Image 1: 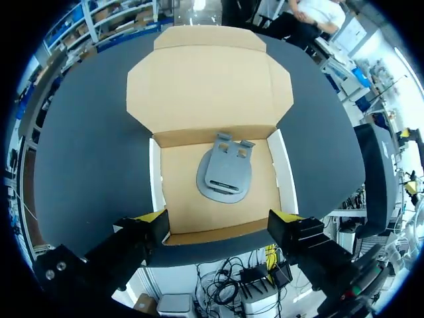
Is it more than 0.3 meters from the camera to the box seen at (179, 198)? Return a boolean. false
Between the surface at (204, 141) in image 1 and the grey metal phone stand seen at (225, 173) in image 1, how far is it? A string stretched from the grey metal phone stand seen at (225, 173) in image 1 to the surface at (204, 141) in image 1 would measure 0.064 meters.
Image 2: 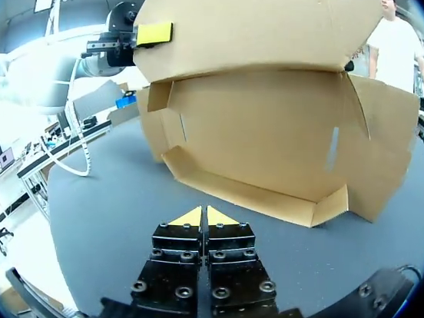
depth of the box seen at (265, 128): In camera coordinates, the box seen at (265, 128) has a depth of 0.152 meters.
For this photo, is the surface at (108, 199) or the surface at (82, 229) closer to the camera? Of the surface at (82, 229) and the surface at (108, 199), the one nearer the lens is the surface at (82, 229).
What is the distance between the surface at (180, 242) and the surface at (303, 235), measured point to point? The vector from the surface at (180, 242) to the surface at (303, 235) has a length of 0.115 meters.
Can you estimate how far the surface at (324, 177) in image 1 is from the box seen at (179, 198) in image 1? The vector from the box seen at (179, 198) in image 1 to the surface at (324, 177) in image 1 has a length of 0.311 meters.
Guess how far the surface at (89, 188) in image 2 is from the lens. In camera coordinates, the surface at (89, 188) in image 2 has a depth of 0.241 meters.
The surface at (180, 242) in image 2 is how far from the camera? The surface at (180, 242) in image 2 appears at a camera distance of 0.075 meters.
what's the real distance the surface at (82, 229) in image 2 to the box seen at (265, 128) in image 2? The distance from the surface at (82, 229) in image 2 to the box seen at (265, 128) in image 2 is 0.260 meters.
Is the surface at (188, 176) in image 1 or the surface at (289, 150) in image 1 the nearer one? Of the two, the surface at (188, 176) in image 1 and the surface at (289, 150) in image 1, the one nearest the camera is the surface at (188, 176) in image 1.
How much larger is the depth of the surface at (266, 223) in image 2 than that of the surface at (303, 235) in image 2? Compared with the surface at (303, 235) in image 2, the surface at (266, 223) in image 2 is farther from the lens by 0.024 meters.
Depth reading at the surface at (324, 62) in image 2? The picture puts the surface at (324, 62) in image 2 at a depth of 0.064 meters.
